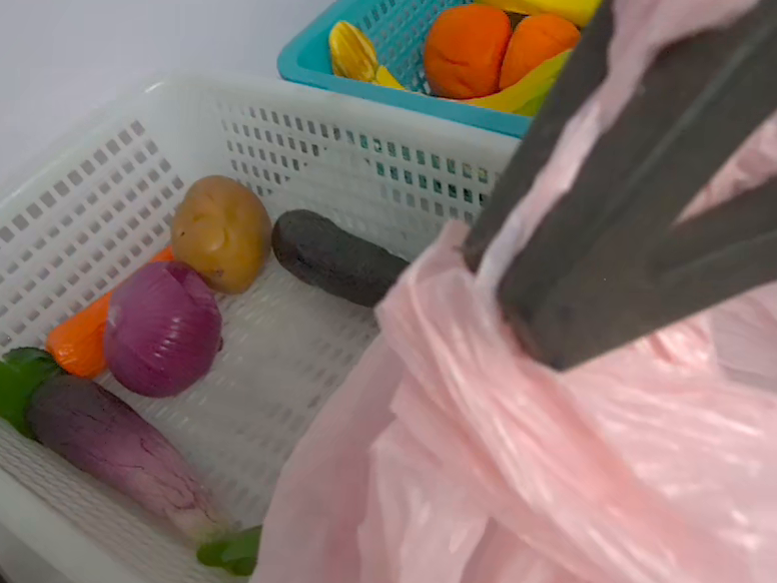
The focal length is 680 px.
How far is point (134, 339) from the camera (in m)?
0.373
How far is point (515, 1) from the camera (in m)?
0.517
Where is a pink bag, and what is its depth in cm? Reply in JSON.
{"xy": [757, 546], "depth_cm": 8.3}
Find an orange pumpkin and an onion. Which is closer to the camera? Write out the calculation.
Orange pumpkin: pixel (471, 33), depth ≈ 51.0 cm
Onion: pixel (163, 317), depth ≈ 37.6 cm
Comparison: 37.6 < 51.0
Answer: onion
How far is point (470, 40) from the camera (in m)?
0.508
